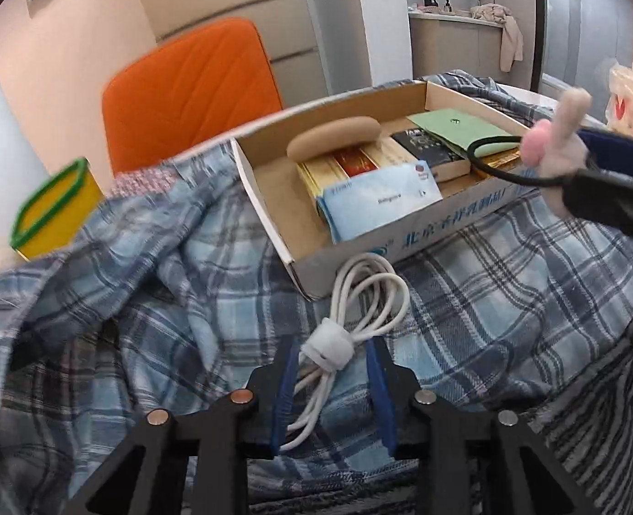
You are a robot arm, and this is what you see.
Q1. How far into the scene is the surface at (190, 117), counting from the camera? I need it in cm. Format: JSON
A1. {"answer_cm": 41.0}

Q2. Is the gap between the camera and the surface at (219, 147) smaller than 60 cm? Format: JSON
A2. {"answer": true}

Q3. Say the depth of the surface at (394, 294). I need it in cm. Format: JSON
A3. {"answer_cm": 14.1}

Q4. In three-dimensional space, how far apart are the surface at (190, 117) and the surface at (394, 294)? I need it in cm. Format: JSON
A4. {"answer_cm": 45.8}

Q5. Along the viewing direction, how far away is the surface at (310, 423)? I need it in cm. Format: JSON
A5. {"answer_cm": 11.7}

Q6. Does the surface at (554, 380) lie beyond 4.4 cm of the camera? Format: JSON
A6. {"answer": true}

